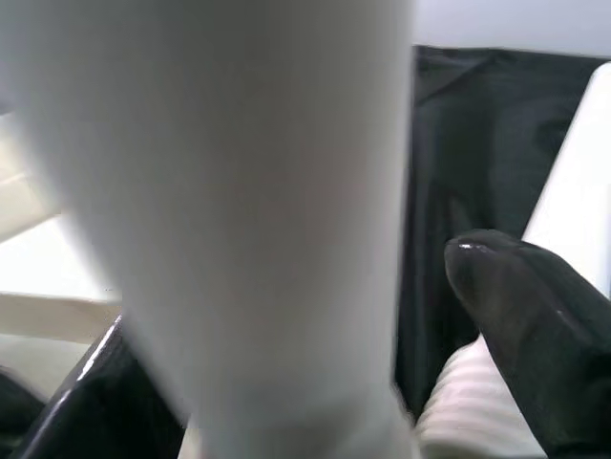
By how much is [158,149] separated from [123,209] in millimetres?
15

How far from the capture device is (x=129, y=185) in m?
0.079

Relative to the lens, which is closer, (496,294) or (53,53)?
(53,53)

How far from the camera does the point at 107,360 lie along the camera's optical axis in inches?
2.55

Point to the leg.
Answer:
[239, 239]

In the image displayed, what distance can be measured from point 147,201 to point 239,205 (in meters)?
0.019

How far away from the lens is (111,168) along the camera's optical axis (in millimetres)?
77

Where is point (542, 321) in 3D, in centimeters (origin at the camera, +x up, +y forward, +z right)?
(-1.6, 6.6, 4.0)

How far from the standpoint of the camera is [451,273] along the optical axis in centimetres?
10.1

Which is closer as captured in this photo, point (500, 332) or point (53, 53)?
point (53, 53)

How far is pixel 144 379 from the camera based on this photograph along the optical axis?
0.226ft

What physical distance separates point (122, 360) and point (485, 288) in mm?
70

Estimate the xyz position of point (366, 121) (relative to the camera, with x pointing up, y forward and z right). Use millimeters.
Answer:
(13, 50, 8)

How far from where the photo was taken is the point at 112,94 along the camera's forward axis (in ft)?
0.217

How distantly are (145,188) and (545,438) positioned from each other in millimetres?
87

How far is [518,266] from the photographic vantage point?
74mm

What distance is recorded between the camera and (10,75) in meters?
0.050
